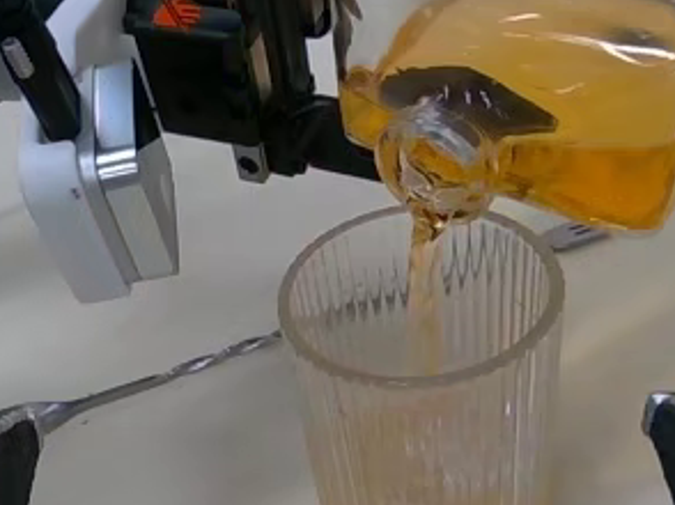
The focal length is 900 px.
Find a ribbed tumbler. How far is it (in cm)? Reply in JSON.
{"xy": [425, 400], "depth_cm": 19.8}
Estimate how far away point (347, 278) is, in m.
0.236
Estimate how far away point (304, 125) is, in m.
0.243
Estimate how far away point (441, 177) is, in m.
0.213
